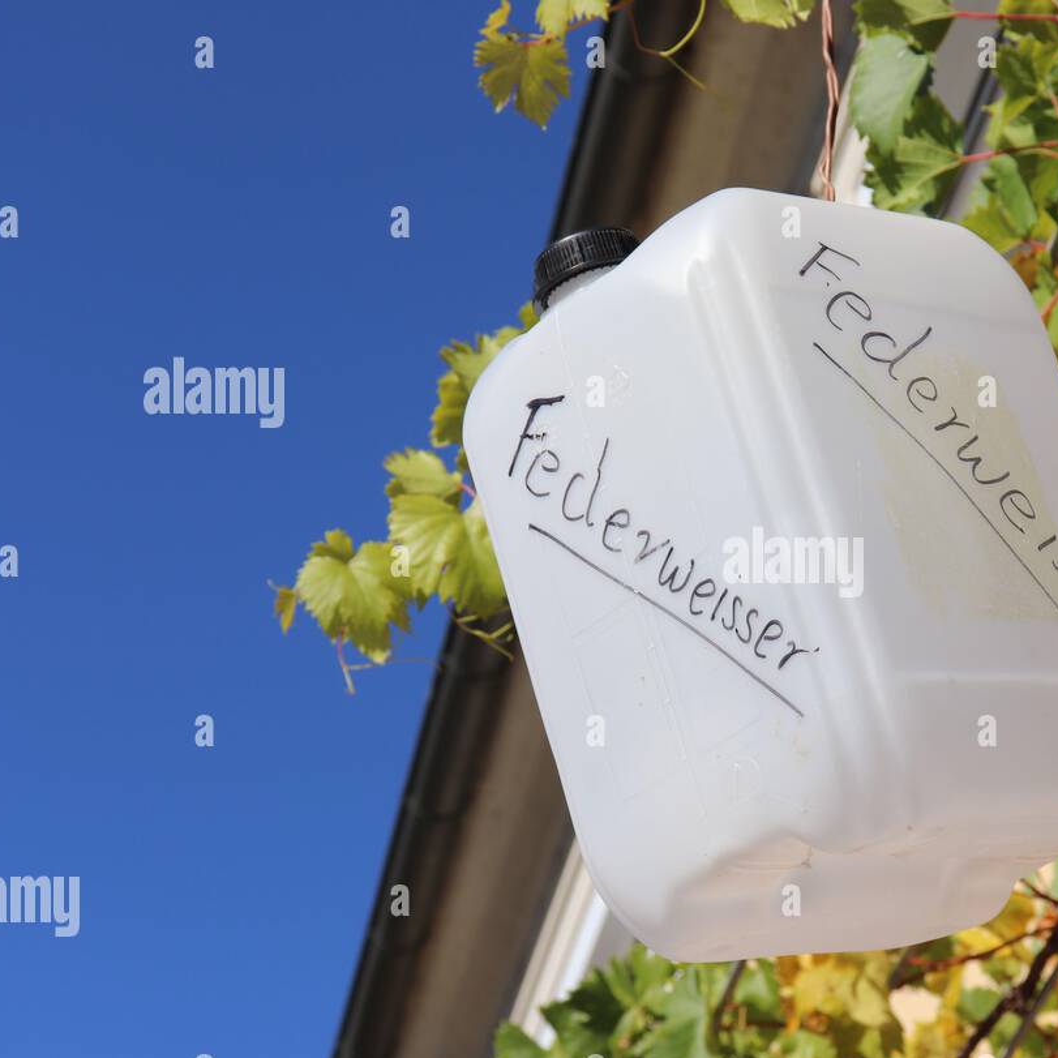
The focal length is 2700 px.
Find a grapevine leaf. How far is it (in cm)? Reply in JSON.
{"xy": [885, 89], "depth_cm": 153.4}
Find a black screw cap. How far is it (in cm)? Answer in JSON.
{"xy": [578, 258], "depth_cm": 106.1}
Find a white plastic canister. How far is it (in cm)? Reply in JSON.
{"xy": [817, 577], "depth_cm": 93.3}
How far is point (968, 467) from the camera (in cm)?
98.8
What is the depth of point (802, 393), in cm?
95.7
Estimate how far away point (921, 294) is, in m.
1.026
